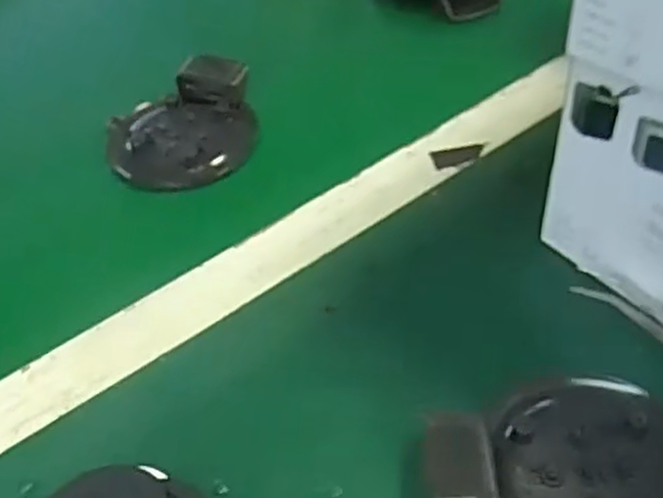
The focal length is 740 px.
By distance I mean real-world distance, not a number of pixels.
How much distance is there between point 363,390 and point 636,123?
15.7 cm

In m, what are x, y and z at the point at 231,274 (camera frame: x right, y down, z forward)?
(-0.050, 0.013, 0.366)

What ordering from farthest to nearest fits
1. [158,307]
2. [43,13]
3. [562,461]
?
[43,13] > [158,307] > [562,461]

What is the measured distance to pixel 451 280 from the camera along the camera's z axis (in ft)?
1.182

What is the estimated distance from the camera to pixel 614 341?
1.075 ft

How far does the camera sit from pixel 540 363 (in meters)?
0.332

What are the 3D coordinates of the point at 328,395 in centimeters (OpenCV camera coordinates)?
(-0.1, 6.6, 32.6)

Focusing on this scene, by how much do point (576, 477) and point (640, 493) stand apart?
2.3 cm

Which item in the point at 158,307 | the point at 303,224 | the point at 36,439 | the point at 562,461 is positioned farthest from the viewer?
the point at 303,224

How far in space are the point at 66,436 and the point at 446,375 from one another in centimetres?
16.9

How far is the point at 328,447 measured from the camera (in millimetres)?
311

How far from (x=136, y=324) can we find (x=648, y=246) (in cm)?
23.2

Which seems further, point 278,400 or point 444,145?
point 444,145

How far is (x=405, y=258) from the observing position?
0.367 metres

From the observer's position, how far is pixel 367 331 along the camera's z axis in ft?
1.130

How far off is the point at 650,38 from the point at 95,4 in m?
0.533

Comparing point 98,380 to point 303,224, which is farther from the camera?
point 303,224

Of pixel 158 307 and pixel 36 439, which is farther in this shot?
pixel 158 307

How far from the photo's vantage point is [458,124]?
17.12 inches

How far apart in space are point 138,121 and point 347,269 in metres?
0.184

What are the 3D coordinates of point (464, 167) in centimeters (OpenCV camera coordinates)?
(7.3, -4.5, 40.7)

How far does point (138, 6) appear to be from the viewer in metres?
0.670

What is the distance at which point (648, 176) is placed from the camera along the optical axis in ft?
0.957
